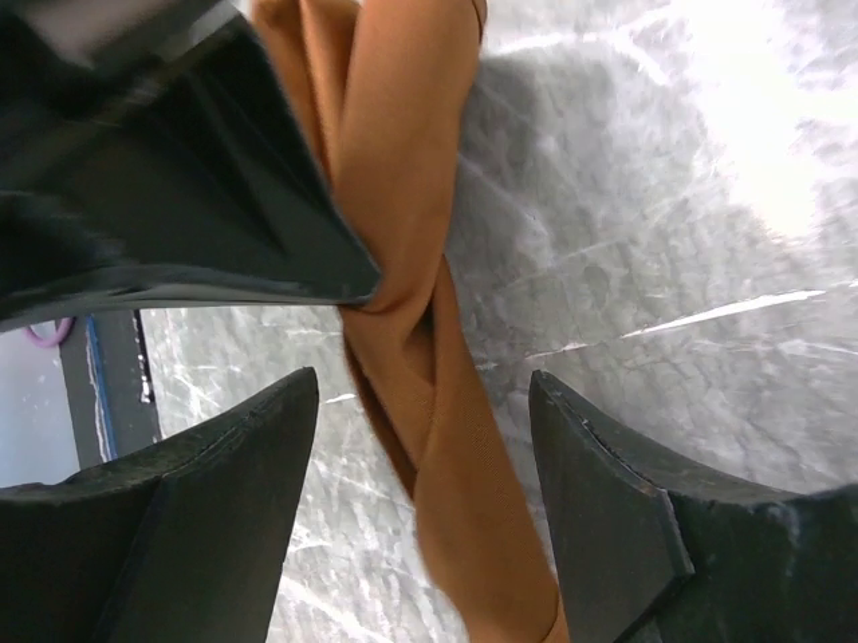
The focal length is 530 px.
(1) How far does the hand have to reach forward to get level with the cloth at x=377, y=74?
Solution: Around 0.078 m forward.
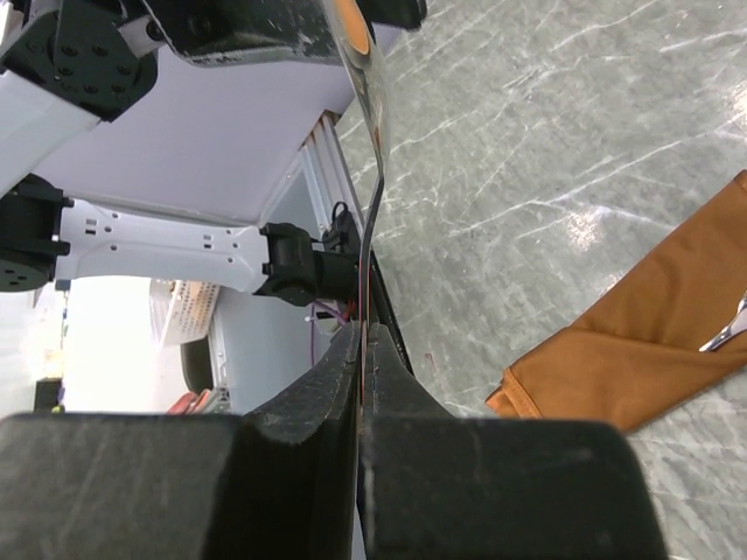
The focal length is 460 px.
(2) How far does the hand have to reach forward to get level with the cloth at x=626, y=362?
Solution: Around 0.083 m forward.
